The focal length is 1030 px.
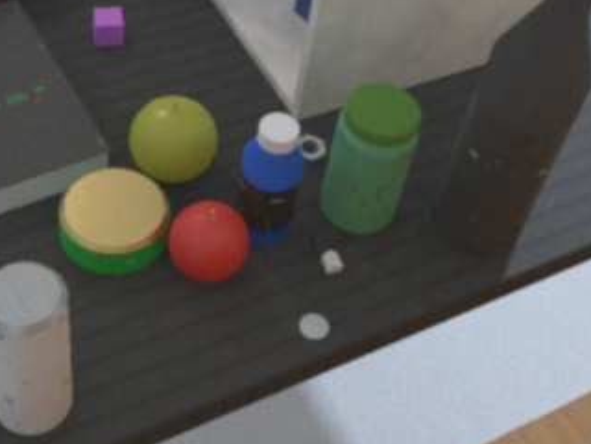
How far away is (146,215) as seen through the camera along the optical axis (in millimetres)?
794

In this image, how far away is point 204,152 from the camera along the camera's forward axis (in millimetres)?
828

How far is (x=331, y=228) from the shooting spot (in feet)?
2.810

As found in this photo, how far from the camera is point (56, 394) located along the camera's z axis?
0.681 m

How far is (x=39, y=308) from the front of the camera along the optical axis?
61.6 centimetres

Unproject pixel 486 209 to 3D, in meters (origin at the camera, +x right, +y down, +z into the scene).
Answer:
(0.151, -0.010, 0.813)

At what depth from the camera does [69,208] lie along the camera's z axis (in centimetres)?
78.8

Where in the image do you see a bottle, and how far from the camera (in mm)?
(525, 104), 723 mm

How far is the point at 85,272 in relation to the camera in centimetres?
79.6

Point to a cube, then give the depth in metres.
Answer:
(108,26), 0.936 metres

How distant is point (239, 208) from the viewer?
0.823m

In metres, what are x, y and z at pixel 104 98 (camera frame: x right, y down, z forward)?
(-0.172, -0.110, 0.912)
